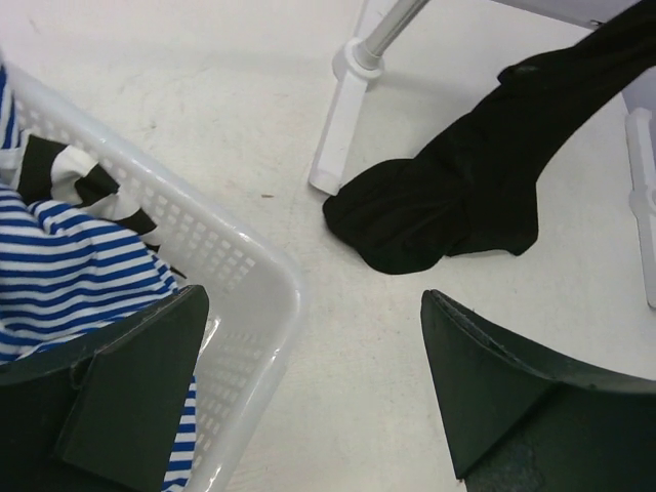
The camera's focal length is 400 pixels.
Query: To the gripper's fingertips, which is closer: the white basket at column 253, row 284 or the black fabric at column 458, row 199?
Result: the white basket
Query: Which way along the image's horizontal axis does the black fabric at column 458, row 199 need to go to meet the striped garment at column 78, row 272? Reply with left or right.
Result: left
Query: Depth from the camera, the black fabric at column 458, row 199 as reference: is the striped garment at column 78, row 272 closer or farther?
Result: closer
